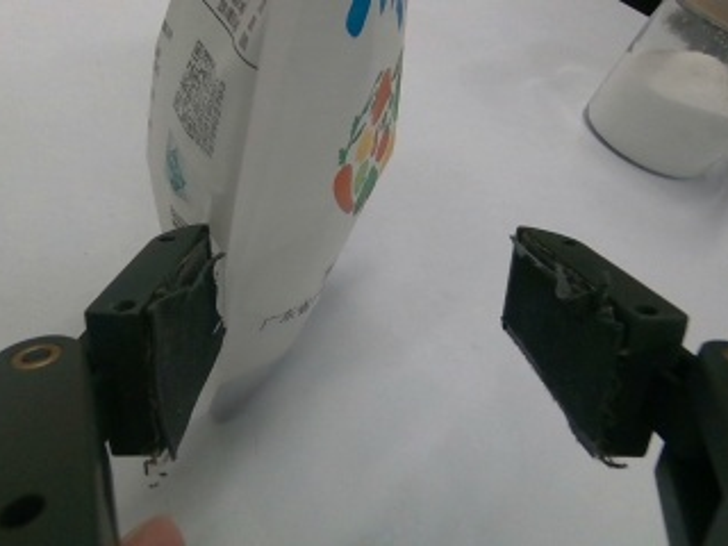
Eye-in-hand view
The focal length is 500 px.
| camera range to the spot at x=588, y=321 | 8.4 cm. |
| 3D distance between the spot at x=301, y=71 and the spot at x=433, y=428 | 11.1 cm. |
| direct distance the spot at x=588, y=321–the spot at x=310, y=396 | 8.5 cm. |
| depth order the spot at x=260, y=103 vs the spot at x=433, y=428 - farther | The spot at x=433, y=428. |
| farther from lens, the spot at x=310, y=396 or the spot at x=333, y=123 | The spot at x=310, y=396. |
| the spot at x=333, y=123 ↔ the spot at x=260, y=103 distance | 1.4 cm. |
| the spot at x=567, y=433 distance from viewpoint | 16.3 cm. |
